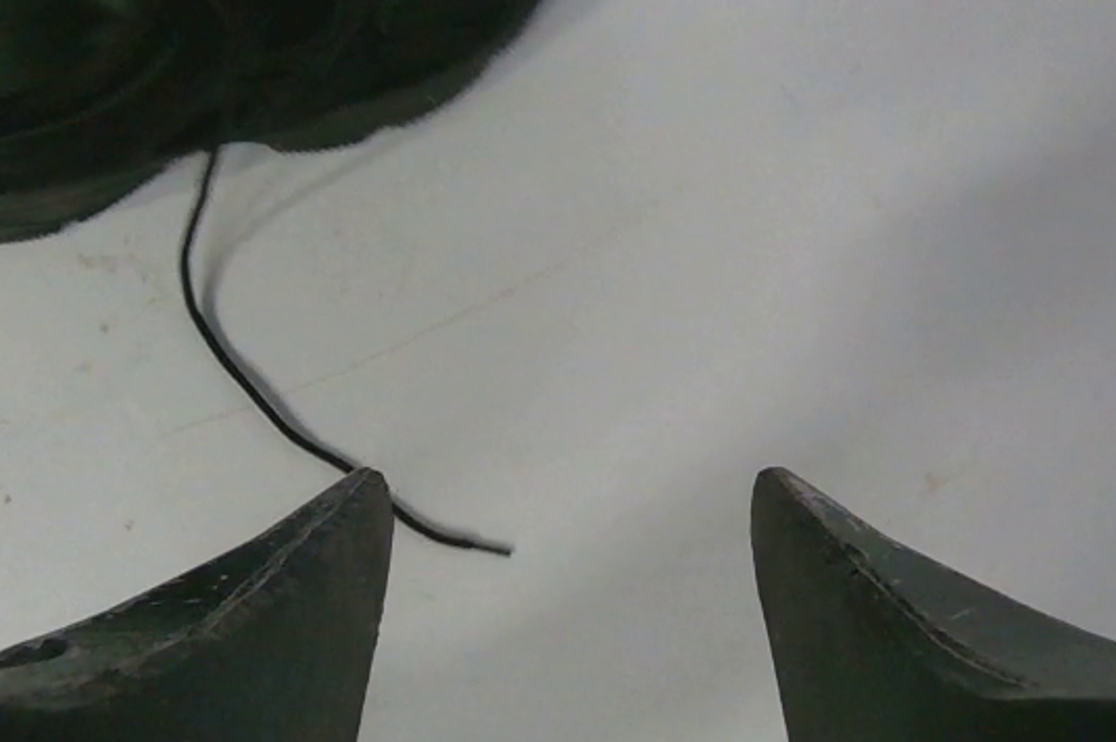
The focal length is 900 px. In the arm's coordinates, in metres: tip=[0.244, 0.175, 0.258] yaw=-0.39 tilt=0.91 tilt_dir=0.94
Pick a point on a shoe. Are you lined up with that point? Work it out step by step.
Shoe: at (180, 1)
Where the gripper would land if lowered vertically: (403, 411)
Offset right in the picture ~ -0.077 m
Offset up in the picture ~ 0.130 m
Picture right, in the arm's axes = (cos(yaw), sin(yaw)) = (cos(-0.39), sin(-0.39)) = (0.925, -0.380)
Picture up, in the arm's axes = (-sin(yaw), cos(yaw)) = (0.380, 0.925)
Move = offset right * picture right + offset up * picture up = -0.077 * (0.925, -0.380) + 0.130 * (0.380, 0.925) = (-0.022, 0.150) m
New position = tip + move = (0.244, 0.175) + (-0.022, 0.150) = (0.222, 0.325) m
Distance to move = sqrt((-0.022)**2 + 0.150**2) = 0.152 m
Lined up (within 0.02 m)? 0.152 >= 0.02, so no
